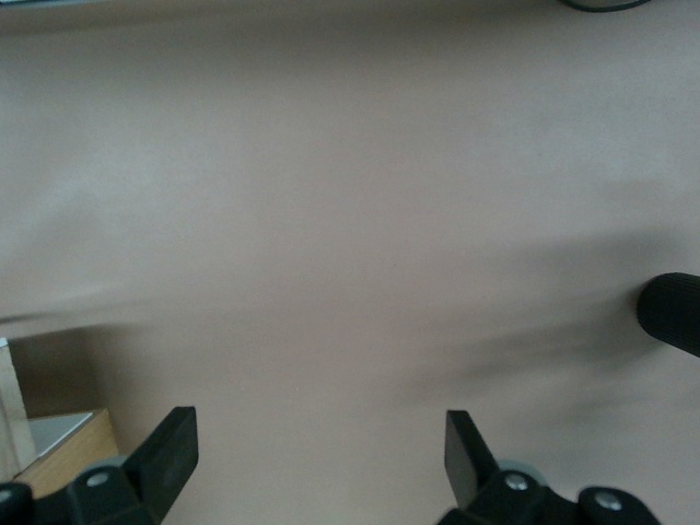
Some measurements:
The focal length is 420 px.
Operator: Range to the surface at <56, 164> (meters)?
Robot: 0.549 meters
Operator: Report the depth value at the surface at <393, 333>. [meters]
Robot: 0.585 meters
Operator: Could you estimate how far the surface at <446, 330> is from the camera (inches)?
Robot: 23.0 inches
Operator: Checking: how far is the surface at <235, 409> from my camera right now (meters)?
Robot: 0.601 meters
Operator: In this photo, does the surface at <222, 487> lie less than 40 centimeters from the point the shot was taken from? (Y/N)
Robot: N
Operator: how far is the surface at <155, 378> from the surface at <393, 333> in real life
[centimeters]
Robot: 34.0 centimeters
